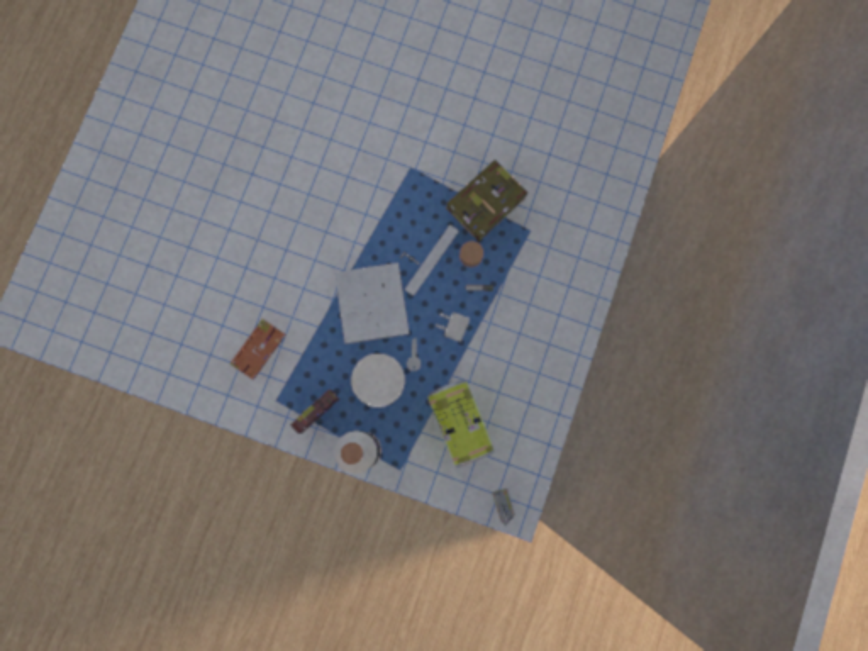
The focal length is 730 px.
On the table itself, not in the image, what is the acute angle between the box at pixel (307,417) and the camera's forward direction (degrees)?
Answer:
45
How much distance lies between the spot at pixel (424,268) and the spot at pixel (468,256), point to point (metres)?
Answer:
0.076
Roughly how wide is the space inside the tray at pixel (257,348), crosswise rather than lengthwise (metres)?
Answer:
0.037
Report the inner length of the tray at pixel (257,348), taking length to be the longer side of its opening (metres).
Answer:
0.082
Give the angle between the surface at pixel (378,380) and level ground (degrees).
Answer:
0
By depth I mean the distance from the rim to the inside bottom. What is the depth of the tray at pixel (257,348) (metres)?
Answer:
0.008
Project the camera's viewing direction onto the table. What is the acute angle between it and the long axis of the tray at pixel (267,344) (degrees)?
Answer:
32
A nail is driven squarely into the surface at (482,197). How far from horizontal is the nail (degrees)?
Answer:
90
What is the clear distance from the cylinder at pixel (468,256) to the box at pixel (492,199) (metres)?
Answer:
0.008
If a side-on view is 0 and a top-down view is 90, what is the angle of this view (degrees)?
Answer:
82
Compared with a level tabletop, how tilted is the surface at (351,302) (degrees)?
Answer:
1
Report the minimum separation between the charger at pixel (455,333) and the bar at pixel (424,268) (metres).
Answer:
0.054
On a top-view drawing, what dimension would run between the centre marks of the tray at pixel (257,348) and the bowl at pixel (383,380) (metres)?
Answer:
0.202
